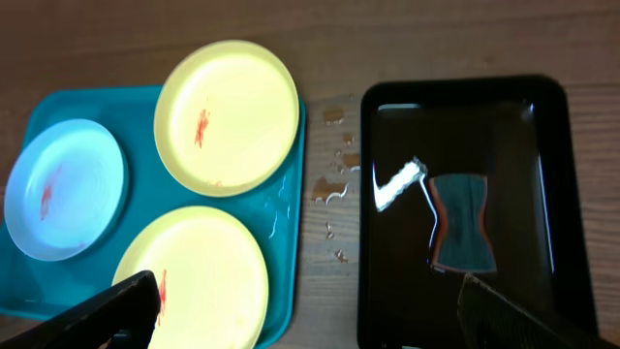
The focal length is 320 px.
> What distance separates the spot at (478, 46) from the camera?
Looks like 0.354 m.
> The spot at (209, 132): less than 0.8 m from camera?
Yes.
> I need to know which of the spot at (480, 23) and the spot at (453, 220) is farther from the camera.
The spot at (480, 23), by depth.
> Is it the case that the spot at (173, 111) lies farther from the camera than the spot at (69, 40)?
No.
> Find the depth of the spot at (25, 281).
Looks like 0.413 m.
